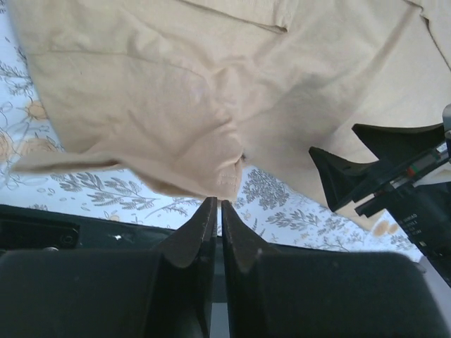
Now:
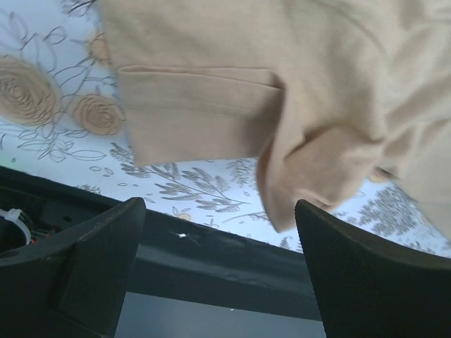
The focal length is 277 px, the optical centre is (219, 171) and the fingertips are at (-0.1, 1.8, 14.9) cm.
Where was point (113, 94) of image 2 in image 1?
[46, 136]
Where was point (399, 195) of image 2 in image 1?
[264, 174]
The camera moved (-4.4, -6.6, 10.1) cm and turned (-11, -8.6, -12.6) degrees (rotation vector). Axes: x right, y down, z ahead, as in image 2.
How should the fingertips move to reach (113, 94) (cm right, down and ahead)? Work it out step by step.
Match in image 1: (46, 136)
Lens distortion: small
Without the rotation = (46, 136) rotated by (11, 8.6, 12.6) degrees = (108, 53)
Disparity in y = 53 - 94 = -41 px
Pixels from centre = 53 - 171 = -118 px
Depth = (focal length * move down - pixels from centre * move ahead) / disparity = (277 * (-6.6) - (-118) * 10.1) / (-41) = (-1828.2 - (-1191.8)) / (-41) = -636.4 / (-41) = 15.5 cm
Right of the camera = (x - centre x) * depth / focal length = (113 - 219) * 15.5 / 277 = -5.9 cm
Down from the camera = (y - centre y) * depth / focal length = (94 - 171) * 15.5 / 277 = -4.3 cm
Offset = (right, down, depth) - fingertips = (-5.9, -4.3, 15.5) - (-0.1, 1.8, 14.9) = (-5.8, -6.1, 0.6) cm
Would closing now pinch that exact spot? no
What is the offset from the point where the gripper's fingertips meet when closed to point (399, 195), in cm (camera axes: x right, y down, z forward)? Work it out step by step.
Match in image 1: (264, 174)
Lens distortion: small
Without the rotation = (264, 174) rotated by (11, 8.6, 12.6) degrees = (313, 135)
Disparity in x = 313 - 399 = -86 px
Pixels from centre = 313 - 219 = 94 px
Depth = (focal length * move right - pixels from centre * move ahead) / disparity = (277 * (-4.4) - 94 * 10.1) / (-86) = (-1218.8 - 949.4) / (-86) = -2168.2 / (-86) = 25.2 cm
Right of the camera = (x - centre x) * depth / focal length = (399 - 219) * 25.2 / 277 = 16.4 cm
Down from the camera = (y - centre y) * depth / focal length = (195 - 171) * 25.2 / 277 = 2.2 cm
Offset = (right, down, depth) - fingertips = (16.4, 2.2, 25.2) - (-0.1, 1.8, 14.9) = (16.5, 0.4, 10.3) cm
Would closing now pinch that exact spot? no
